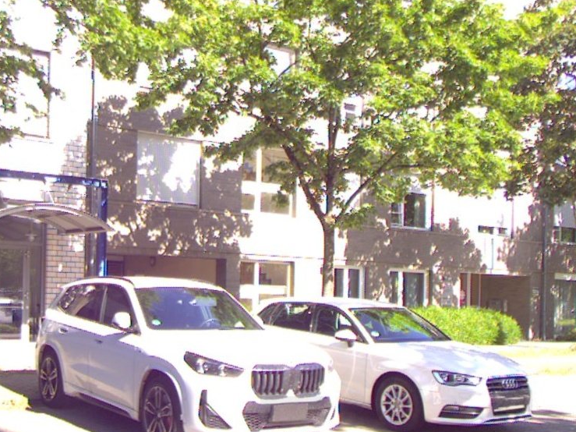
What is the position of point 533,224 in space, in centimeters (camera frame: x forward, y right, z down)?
(3123, 896, 38)

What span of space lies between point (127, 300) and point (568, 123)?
19437 mm

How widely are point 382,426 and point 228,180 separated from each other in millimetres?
13510

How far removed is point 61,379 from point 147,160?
11892 mm

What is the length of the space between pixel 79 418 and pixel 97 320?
1.07m

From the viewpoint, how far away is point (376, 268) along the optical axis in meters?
25.5

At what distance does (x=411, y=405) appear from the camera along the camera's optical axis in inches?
348

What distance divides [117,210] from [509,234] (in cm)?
1637

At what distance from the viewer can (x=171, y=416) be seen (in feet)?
22.3

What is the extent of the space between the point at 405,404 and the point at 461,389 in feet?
2.01

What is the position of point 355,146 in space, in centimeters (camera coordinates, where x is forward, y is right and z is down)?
(1378, 107, -111)

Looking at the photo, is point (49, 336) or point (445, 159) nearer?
point (49, 336)

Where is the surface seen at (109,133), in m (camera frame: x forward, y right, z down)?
(19.21, -4.52, -2.03)

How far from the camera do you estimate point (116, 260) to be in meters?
25.5

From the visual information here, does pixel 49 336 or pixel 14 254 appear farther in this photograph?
pixel 14 254

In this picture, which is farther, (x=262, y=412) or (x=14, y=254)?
(x=14, y=254)

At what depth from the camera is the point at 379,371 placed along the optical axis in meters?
9.35

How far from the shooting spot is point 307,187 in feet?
64.0

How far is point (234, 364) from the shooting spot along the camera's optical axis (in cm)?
692

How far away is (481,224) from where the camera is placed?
31.4 m

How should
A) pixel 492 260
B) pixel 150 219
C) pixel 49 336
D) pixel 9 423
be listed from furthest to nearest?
pixel 492 260
pixel 150 219
pixel 49 336
pixel 9 423

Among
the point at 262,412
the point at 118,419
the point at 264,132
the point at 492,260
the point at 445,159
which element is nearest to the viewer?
the point at 262,412

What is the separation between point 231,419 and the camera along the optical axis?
6715 millimetres
